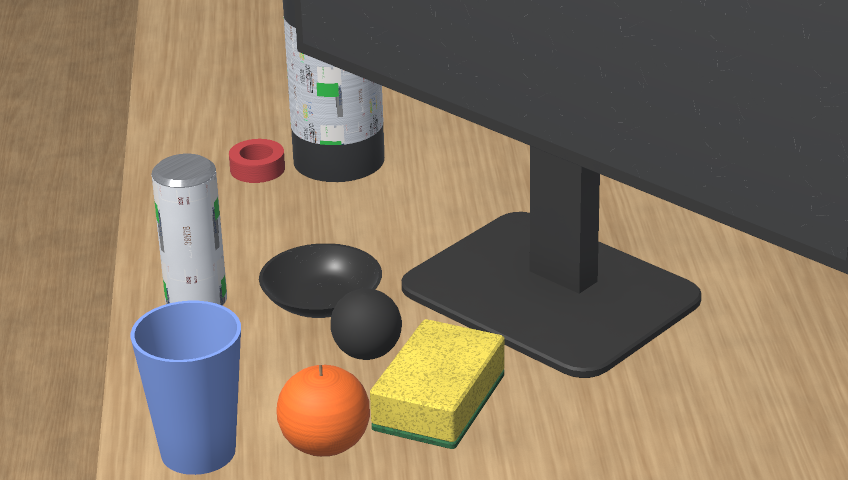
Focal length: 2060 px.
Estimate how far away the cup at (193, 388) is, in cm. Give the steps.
Actual span ≈ 6.9 cm
Endpoints: (144, 388), (237, 388)
Apparent span = 237 − 144 = 93 px
Distance from the camera = focal length × actual span ÷ apparent span = 2060 × 6.9 ÷ 93 = 152.8 cm
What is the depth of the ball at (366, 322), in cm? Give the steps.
Actual span ≈ 5.7 cm
Endpoints: (341, 349), (390, 299)
Apparent span = √((390 − 341)² + (349 − 299)²) = 70 px
Distance from the camera = focal length × actual span ÷ apparent span = 2060 × 5.7 ÷ 70 = 167.7 cm
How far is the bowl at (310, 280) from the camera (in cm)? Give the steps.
Actual span ≈ 10.3 cm
Endpoints: (259, 280), (380, 280)
Apparent span = 380 − 259 = 121 px
Distance from the camera = focal length × actual span ÷ apparent span = 2060 × 10.3 ÷ 121 = 175.4 cm
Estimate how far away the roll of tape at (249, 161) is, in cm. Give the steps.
Actual span ≈ 5.2 cm
Endpoints: (229, 161), (284, 161)
Apparent span = 284 − 229 = 55 px
Distance from the camera = focal length × actual span ÷ apparent span = 2060 × 5.2 ÷ 55 = 194.8 cm
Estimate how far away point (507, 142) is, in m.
2.004
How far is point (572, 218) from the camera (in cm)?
172.0
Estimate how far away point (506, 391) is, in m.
1.651
